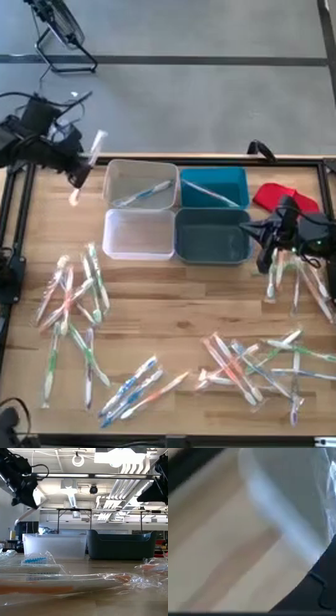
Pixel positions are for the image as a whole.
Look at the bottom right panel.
I need to know if the spot at pixel column 333, row 589 is closer than 4 inches to the camera. (yes/no) Yes
Check whether the distance from the camera to the spot at pixel column 223, row 577 exceeds 5.1 inches. (yes/no) Yes
Tell me how far into the scene the spot at pixel column 279, row 600 sits, measured from the camera. 12.1 inches
how far between the spot at pixel column 223, row 577 and the spot at pixel column 279, row 600 2.3 inches
I want to know how far the spot at pixel column 200, row 526 is from the camera. 13.3 inches
Estimate how far from the lens the spot at pixel column 182, row 514 is. 13.4 inches
Say the depth of the spot at pixel column 194, row 586. 12.7 inches
